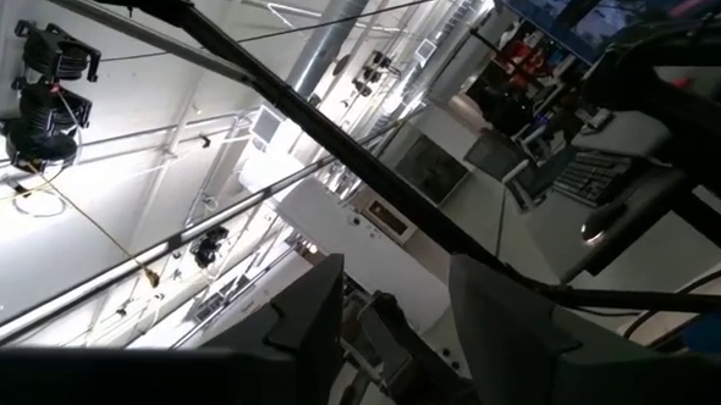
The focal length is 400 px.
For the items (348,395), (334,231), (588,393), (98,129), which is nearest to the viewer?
(588,393)

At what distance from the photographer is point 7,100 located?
6.229ft

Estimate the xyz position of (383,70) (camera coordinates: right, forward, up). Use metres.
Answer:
(0.290, 5.108, 1.711)

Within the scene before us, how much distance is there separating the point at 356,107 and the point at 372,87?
32.5 centimetres

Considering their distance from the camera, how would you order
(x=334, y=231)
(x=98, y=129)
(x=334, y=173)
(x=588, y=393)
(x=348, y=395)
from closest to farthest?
(x=588, y=393), (x=98, y=129), (x=348, y=395), (x=334, y=231), (x=334, y=173)

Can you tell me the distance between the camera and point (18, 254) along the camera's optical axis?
100.69 inches

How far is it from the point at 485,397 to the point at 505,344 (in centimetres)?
1.8

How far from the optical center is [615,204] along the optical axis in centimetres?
94.6

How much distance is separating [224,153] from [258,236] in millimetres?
1504

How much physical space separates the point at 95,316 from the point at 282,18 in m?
3.268

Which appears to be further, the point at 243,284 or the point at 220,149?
the point at 243,284

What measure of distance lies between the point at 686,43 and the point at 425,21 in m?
5.142

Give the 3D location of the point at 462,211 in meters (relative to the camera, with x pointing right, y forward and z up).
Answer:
(1.270, 4.943, -0.113)

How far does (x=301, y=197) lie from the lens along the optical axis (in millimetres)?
4435

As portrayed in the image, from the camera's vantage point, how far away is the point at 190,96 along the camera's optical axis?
3083 millimetres

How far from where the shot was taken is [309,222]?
4.340 m

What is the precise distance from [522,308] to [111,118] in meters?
3.020

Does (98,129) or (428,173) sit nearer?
(98,129)

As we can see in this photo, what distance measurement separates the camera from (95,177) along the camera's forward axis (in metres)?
2.737

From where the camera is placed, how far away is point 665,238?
2.254 meters

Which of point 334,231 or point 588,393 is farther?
point 334,231

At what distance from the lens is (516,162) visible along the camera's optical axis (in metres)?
3.189

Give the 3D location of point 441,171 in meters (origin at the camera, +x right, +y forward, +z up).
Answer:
(1.023, 5.006, 0.394)
